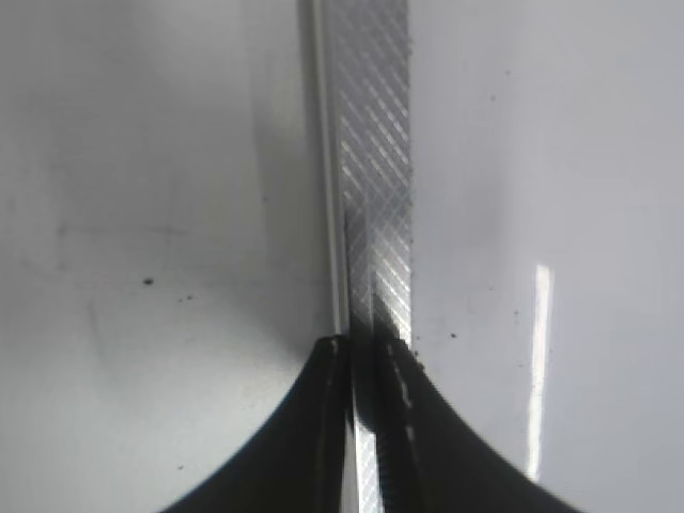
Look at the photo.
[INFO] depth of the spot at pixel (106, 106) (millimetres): 99
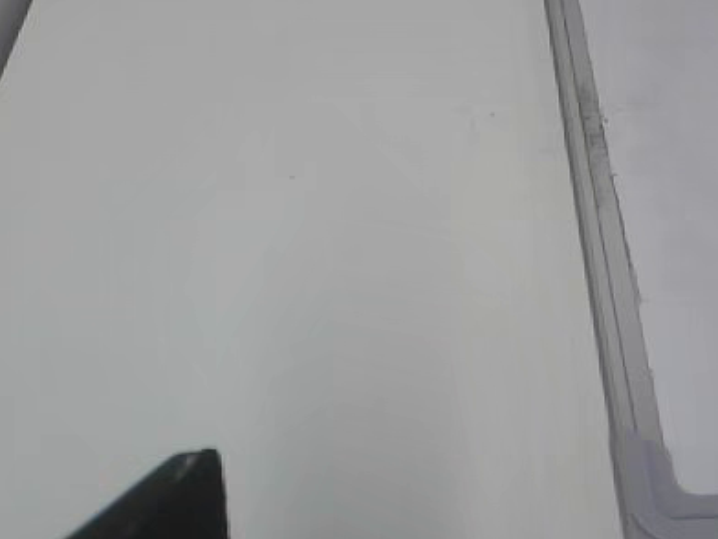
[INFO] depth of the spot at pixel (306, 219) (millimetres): 466
